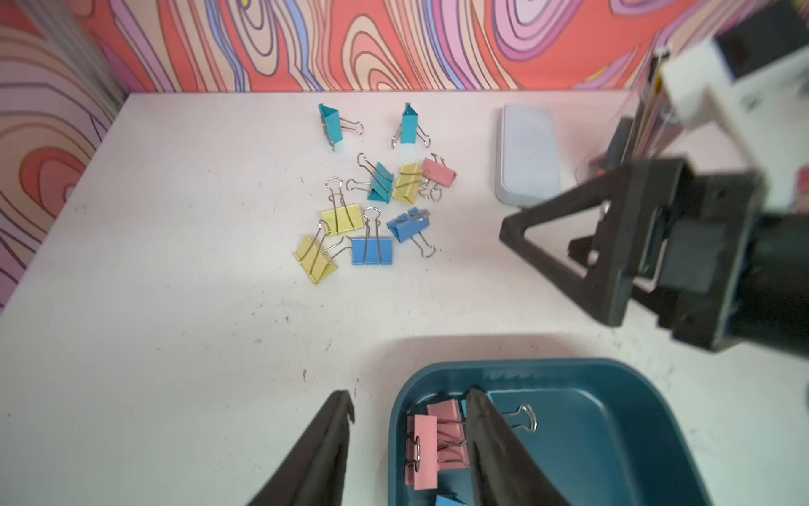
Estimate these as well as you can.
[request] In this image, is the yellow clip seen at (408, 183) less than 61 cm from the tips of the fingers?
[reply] yes
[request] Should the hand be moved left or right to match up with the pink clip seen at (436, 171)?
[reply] Right, no doubt.
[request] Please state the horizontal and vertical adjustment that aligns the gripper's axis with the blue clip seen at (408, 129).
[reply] Approximately 0.6 cm to the right and 4.3 cm up.
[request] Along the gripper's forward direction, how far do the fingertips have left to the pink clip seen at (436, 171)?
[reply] Around 36.8 cm to go.
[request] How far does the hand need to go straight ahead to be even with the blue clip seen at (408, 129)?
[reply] Still 43.0 cm.
